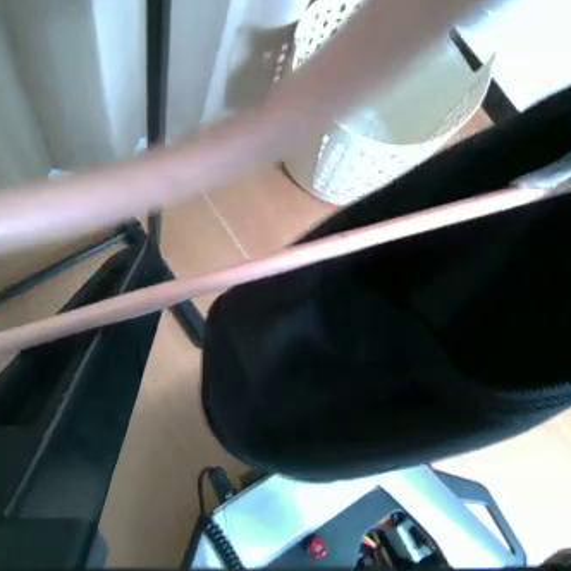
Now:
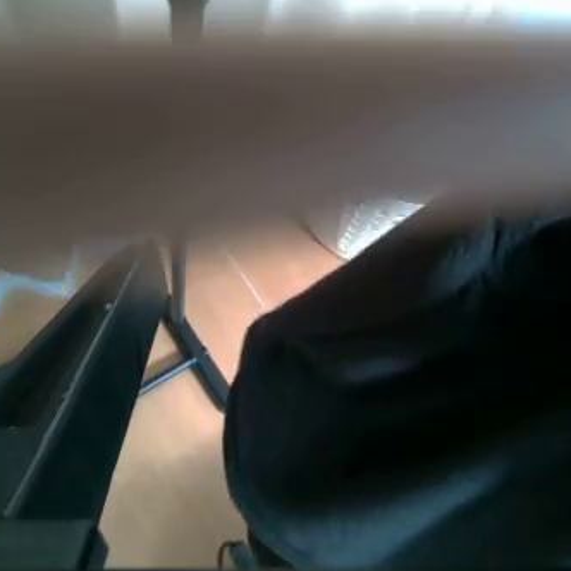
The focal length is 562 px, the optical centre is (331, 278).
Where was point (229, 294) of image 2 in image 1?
[204, 230]
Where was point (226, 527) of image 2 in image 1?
[204, 453]
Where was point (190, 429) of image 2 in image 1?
[165, 362]
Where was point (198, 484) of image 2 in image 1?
[174, 412]
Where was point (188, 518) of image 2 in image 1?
[168, 446]
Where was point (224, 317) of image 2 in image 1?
[199, 254]
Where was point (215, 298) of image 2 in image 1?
[191, 234]
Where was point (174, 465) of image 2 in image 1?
[153, 397]
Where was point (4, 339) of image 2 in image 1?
out of view
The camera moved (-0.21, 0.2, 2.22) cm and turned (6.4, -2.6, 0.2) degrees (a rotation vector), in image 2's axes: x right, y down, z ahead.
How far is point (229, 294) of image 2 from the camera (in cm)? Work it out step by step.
Same point in image 1: (204, 230)
Lens distortion: small
Corrected for the turn = (204, 230) rotated by (-6.4, 2.6, -0.2) degrees = (231, 293)
Disparity in x = 231 - 229 = 2 px, too small to triangulate
Estimated depth ~ 123.8 cm
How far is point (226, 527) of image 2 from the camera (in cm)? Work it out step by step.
Same point in image 1: (204, 453)
Lens distortion: small
Corrected for the turn = (204, 453) rotated by (-6.4, 2.6, -0.2) degrees = (227, 523)
Disparity in y = 523 - 527 = -4 px, too small to triangulate
Estimated depth ~ 101.2 cm
